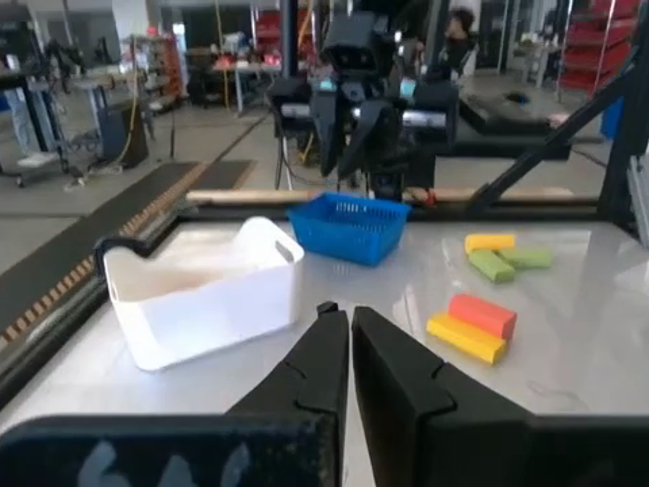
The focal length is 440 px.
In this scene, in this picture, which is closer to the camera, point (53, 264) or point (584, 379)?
point (584, 379)

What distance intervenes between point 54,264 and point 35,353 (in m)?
2.141

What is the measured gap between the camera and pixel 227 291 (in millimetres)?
437

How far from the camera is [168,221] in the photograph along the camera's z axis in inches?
27.93

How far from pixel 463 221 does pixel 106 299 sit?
1.746 ft

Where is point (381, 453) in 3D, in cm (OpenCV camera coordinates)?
(1.0, 3.8, 7.8)

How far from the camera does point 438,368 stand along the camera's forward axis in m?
0.072

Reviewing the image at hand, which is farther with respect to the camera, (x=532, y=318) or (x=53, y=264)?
(x=53, y=264)

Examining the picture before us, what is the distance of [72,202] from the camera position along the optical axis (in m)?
2.996

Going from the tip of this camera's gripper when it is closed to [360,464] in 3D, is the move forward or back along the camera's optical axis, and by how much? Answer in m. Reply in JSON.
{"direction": "forward", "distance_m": 0.219}

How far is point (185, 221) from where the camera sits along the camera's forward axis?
0.744m

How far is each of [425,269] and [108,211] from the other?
2737mm

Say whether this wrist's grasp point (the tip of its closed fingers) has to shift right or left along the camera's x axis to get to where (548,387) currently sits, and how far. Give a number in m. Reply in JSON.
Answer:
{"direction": "right", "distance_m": 0.191}

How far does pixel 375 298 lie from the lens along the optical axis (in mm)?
519

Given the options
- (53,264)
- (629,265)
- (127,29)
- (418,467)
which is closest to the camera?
(418,467)

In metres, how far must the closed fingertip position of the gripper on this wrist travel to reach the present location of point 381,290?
0.429

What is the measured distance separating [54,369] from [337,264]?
1.151 feet

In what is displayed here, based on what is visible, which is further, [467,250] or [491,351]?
[467,250]

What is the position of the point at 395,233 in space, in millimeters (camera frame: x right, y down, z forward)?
(99, -14, 615)

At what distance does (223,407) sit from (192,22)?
4655 mm

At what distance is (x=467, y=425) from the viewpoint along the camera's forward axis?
0.158ft

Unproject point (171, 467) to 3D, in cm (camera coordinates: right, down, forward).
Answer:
(-1.3, 1.8, 3.5)

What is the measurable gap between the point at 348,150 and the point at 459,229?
335 millimetres

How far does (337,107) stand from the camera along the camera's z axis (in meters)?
0.421

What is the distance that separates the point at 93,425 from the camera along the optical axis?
34 millimetres

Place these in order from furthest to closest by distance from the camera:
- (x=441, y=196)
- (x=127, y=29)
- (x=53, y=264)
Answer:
(x=127, y=29) > (x=53, y=264) > (x=441, y=196)

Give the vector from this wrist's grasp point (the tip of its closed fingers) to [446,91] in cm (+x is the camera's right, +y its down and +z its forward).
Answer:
(10.7, -16.2, 30.1)
